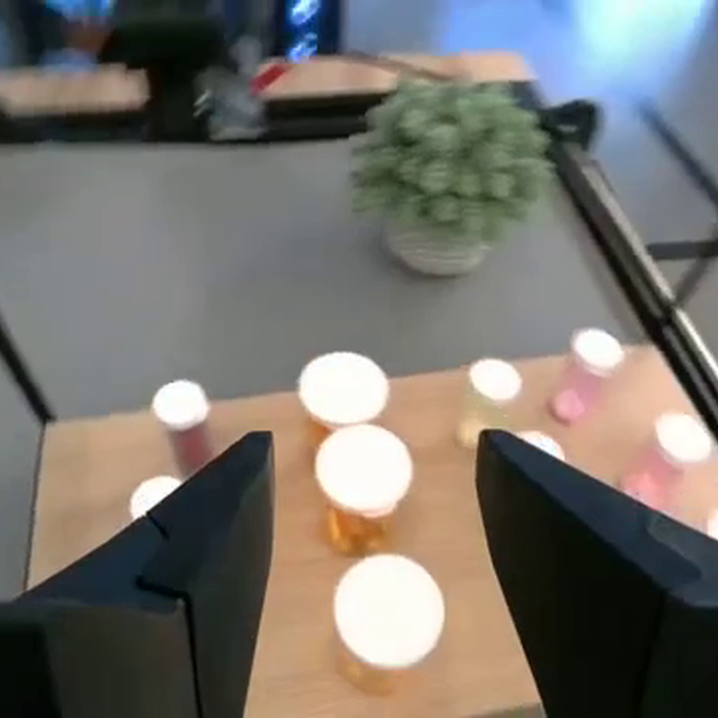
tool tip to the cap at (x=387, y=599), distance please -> 17.7 cm
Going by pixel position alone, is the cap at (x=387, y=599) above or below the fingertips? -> below
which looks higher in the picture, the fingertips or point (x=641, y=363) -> point (x=641, y=363)
